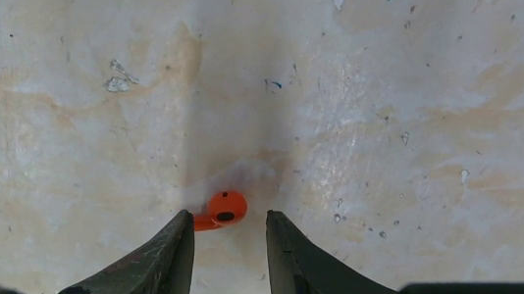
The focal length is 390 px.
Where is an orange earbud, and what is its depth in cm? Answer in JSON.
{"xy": [226, 210], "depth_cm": 14.9}
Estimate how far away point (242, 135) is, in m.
0.148
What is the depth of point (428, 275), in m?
0.168
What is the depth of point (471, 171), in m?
0.151
